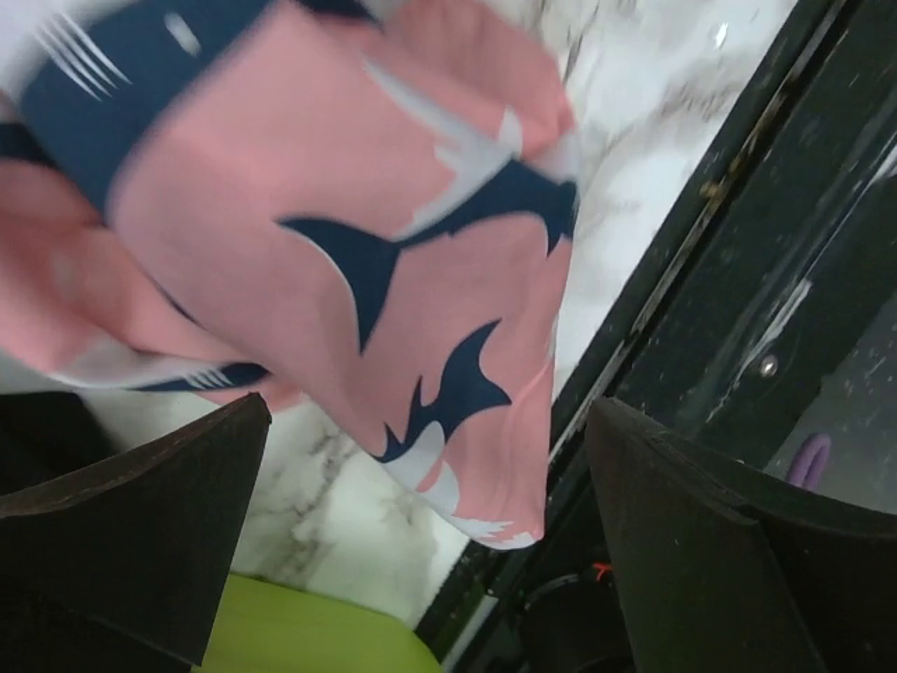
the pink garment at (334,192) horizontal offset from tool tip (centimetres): left 2.1
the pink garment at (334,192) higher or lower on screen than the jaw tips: higher
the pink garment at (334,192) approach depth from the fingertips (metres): 0.028
